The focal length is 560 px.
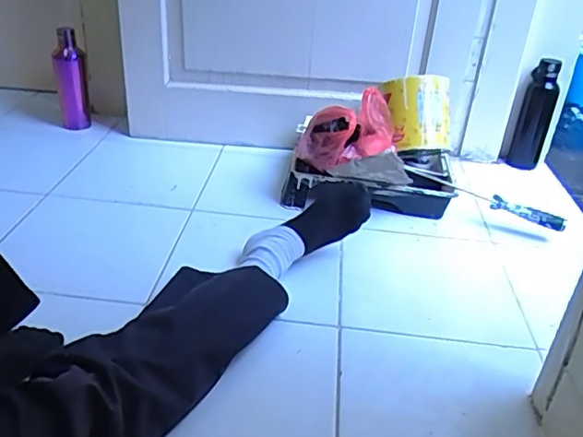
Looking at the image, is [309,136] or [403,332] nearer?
[403,332]

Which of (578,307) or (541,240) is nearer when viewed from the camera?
(578,307)

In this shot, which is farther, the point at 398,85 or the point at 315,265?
the point at 398,85

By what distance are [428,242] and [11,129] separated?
1.045 m

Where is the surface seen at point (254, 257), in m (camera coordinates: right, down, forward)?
(-0.059, 0.062, 0.897)

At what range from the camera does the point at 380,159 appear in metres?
1.057

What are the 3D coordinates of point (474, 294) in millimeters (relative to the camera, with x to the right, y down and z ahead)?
(308, 128, 952)

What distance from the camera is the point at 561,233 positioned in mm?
1085

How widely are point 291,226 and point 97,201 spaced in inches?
17.89

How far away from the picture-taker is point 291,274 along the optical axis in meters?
0.969

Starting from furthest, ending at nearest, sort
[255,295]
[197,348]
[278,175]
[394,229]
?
1. [278,175]
2. [394,229]
3. [255,295]
4. [197,348]

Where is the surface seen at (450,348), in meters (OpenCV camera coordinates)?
(0.236, 0.194, 0.839)

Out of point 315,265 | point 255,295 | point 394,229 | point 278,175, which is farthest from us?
point 278,175

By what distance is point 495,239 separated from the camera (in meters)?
1.161

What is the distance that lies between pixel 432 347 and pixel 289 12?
2.767 feet

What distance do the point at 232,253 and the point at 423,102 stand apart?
20.84 inches

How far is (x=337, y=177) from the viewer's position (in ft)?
3.655

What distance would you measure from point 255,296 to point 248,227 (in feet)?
0.878

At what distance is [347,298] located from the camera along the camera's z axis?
92.1 cm

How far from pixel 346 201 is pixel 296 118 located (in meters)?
0.451

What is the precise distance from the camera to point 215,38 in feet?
4.462

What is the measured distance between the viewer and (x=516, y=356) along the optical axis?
2.725 feet

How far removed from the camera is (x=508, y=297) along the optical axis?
0.950 m
